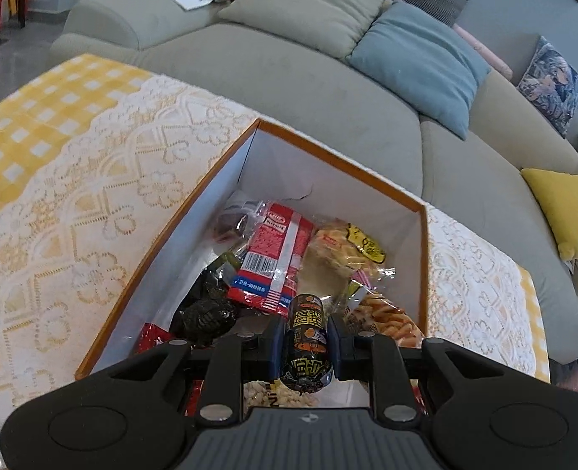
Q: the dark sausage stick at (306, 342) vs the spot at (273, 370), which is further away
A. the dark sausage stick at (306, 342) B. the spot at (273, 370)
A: A
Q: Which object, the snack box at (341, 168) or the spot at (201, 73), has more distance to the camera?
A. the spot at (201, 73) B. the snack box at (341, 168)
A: A
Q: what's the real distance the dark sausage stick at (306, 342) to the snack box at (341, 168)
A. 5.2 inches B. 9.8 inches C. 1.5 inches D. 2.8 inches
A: B
